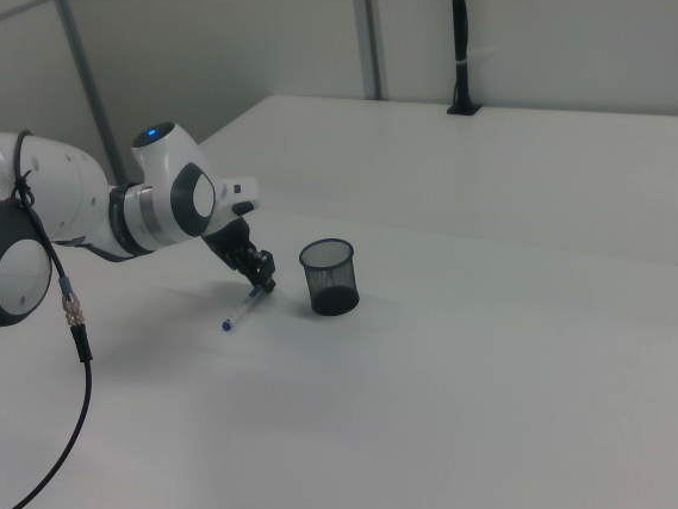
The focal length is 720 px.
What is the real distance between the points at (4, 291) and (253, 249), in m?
0.590
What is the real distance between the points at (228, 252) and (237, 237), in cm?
2.9
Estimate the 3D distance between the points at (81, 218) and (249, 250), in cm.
42.6
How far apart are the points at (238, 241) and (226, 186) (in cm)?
9.3
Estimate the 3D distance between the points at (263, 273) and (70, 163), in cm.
48.0
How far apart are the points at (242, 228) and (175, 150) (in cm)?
19.1
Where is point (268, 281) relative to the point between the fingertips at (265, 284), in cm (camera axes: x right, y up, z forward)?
1.1, 0.5, -3.9
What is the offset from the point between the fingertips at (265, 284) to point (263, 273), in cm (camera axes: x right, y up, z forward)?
0.9, 2.1, -8.3
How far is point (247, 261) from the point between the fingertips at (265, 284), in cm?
9.1
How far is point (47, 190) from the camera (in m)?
0.731
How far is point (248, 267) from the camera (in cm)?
121.9
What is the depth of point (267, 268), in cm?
120.6
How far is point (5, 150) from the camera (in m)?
0.699
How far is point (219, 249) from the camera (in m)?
1.173
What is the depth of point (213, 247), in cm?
117.2
